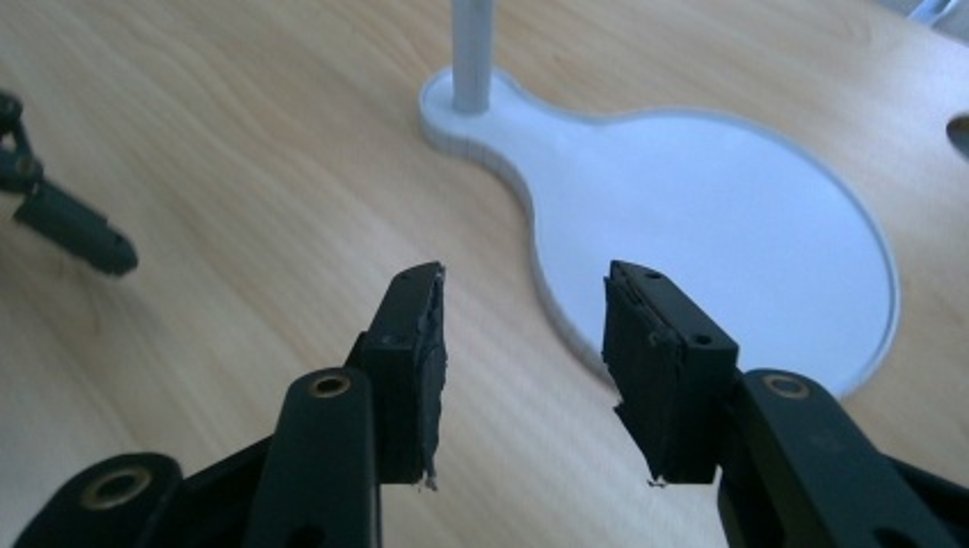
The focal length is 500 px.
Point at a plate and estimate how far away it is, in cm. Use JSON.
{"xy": [707, 195], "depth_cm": 25.1}
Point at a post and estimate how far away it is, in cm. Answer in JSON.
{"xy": [476, 53], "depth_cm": 24.5}
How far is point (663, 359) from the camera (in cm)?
7.7
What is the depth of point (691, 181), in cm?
25.5
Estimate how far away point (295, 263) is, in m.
0.24
